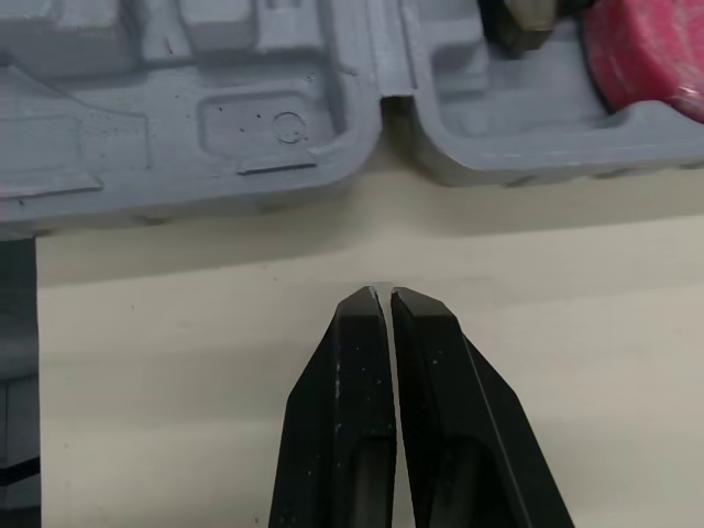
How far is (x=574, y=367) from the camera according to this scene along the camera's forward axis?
10.4 cm

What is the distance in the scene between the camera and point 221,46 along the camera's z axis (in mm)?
96

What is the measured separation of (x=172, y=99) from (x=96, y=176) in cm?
2.8

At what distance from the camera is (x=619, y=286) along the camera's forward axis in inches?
4.23

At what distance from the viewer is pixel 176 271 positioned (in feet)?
0.319

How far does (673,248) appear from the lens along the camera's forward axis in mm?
110

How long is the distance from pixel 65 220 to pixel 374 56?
70 mm

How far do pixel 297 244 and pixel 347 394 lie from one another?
0.046m

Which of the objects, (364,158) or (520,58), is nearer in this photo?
(364,158)

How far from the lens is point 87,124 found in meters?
0.094

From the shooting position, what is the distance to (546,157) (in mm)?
90

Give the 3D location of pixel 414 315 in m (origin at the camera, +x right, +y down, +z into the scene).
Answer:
(0.011, 0.009, 0.081)

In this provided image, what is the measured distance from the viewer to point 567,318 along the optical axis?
0.105m

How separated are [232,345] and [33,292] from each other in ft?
0.143

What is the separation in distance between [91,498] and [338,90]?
0.333ft

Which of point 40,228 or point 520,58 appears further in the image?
point 520,58

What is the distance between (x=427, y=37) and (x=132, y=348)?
0.313ft

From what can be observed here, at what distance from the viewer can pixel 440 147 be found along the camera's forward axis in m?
0.089

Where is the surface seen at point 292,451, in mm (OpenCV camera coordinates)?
(-9, 26, 61)

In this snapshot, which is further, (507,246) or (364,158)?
(507,246)

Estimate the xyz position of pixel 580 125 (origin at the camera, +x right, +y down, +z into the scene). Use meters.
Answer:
(0.058, -0.036, 0.109)
